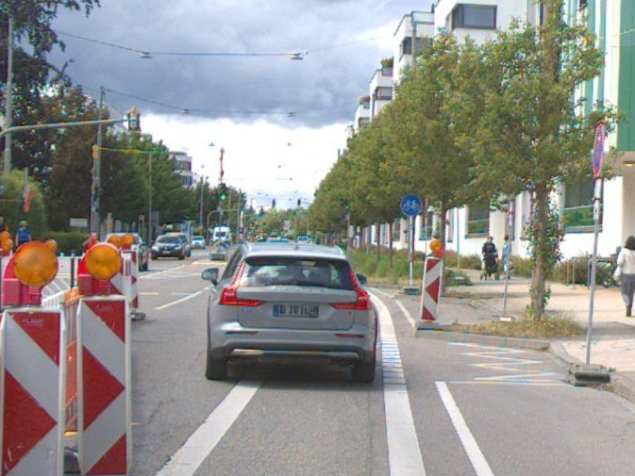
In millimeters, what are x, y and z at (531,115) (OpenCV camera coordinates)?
(3610, -1981, 25533)

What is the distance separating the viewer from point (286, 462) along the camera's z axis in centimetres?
1116

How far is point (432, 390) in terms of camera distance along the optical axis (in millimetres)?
16685

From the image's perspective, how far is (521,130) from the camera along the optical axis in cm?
2585

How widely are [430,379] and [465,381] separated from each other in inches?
16.7

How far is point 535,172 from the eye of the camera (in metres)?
25.3

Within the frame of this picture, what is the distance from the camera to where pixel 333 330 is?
15.8 m

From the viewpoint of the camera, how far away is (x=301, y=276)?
52.2 ft

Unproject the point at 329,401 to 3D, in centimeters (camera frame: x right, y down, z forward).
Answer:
(13, 157, 1546)

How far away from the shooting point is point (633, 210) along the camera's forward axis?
49497mm

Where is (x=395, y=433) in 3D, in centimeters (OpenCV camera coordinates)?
(67, 158, 1299)

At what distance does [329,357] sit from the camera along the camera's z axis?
15.8m

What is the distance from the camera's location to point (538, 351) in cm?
2317
